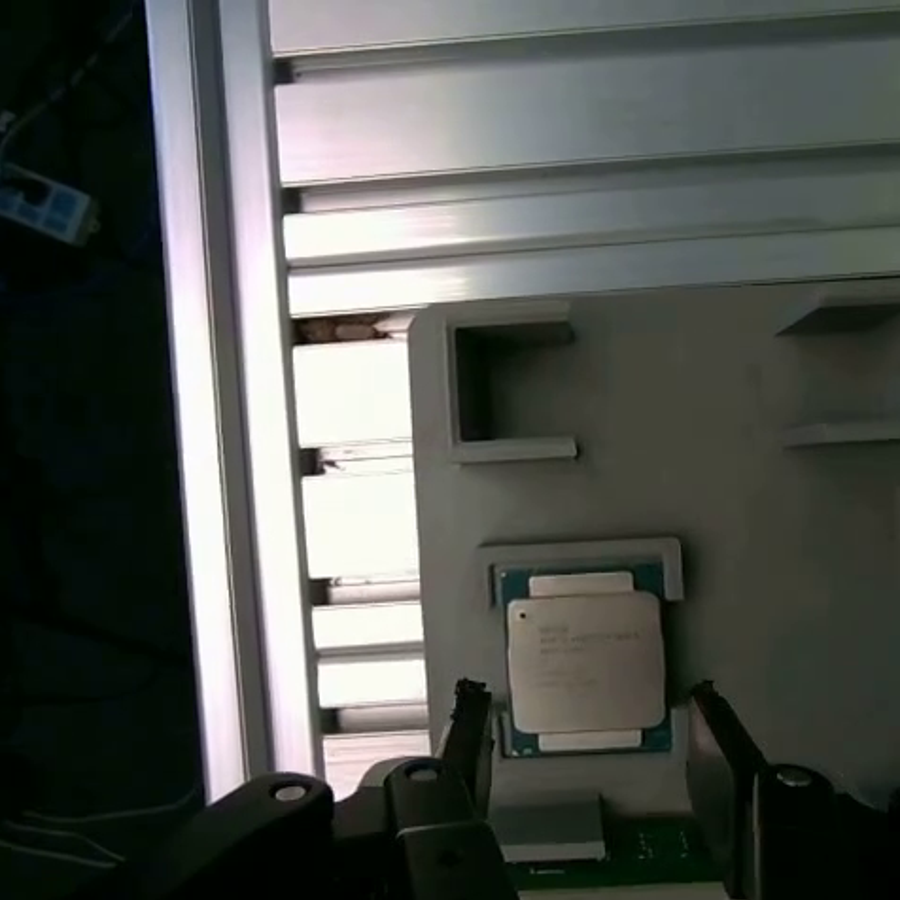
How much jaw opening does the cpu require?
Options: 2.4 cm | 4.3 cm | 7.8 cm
4.3 cm
